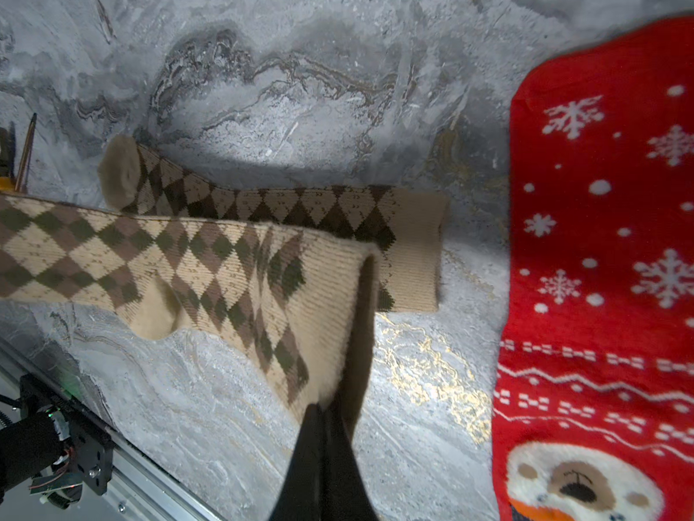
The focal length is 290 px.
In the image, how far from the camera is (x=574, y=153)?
150mm

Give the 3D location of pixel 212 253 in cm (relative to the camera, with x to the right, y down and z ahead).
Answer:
(-10.0, -0.5, 21.0)

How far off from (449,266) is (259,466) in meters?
0.225

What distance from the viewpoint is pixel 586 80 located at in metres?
0.145

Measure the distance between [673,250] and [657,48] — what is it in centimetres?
8.3

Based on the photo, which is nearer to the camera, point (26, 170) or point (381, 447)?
point (381, 447)

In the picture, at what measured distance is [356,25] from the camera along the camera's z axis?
0.598ft

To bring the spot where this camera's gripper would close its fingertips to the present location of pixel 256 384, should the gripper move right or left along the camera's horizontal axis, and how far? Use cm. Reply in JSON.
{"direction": "left", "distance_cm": 7.1}

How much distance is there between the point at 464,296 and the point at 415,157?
3.27 inches

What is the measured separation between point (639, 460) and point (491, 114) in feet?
0.582

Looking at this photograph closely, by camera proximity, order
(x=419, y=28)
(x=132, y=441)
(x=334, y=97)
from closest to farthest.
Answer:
(x=419, y=28), (x=334, y=97), (x=132, y=441)

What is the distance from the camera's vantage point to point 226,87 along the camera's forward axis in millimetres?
220

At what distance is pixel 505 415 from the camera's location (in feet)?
0.559

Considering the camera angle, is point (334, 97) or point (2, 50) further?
point (2, 50)

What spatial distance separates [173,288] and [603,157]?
0.953 ft

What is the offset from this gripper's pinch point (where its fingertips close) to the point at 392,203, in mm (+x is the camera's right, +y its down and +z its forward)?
(34, -83, 88)

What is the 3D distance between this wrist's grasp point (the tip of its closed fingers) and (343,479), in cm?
3.2

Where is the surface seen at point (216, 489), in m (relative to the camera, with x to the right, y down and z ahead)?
(-0.125, 0.204, 0.273)

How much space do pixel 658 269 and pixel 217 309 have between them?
26.0cm

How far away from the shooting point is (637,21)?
142 mm

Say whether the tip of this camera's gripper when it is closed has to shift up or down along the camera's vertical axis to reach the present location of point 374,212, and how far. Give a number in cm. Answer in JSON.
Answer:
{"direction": "up", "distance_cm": 7.8}

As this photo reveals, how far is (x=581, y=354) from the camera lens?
156mm

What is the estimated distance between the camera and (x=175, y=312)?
0.246 m

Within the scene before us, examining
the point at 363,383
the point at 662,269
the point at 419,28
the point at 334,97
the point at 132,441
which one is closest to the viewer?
the point at 363,383

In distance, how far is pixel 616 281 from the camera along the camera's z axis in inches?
5.83

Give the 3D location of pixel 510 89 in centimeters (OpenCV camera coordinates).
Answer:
(8.6, -8.5, 16.0)

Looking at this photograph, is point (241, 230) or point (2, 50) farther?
point (2, 50)
